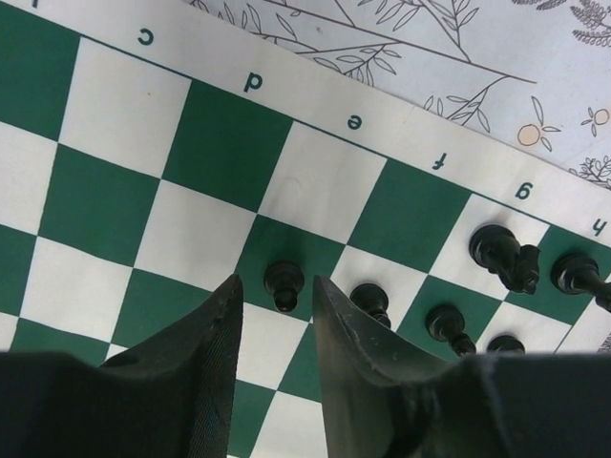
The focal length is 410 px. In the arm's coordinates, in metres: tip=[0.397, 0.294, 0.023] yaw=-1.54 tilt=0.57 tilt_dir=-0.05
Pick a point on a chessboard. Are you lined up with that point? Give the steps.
Chessboard: at (123, 155)
Where the gripper would land: (277, 273)
Error right in the picture ≈ -0.054 m
Error up in the picture ≈ 0.046 m
Picture right, in the arm's axes = (cos(yaw), sin(yaw)) = (cos(-1.54), sin(-1.54)) = (0.031, -1.000)
Picture up, in the arm's axes = (-sin(yaw), cos(yaw)) = (1.000, 0.031)
Move = error right × picture right + error up × picture up = -0.054 × (0.031, -1.000) + 0.046 × (1.000, 0.031) = (0.044, 0.055) m
New position = tip + move = (0.397, 0.294) + (0.044, 0.055) = (0.441, 0.349) m
Length of the move = √(0.044² + 0.055²) = 0.070 m
Lined up (within 0.02 m)? 0.070 ≥ 0.02, so no
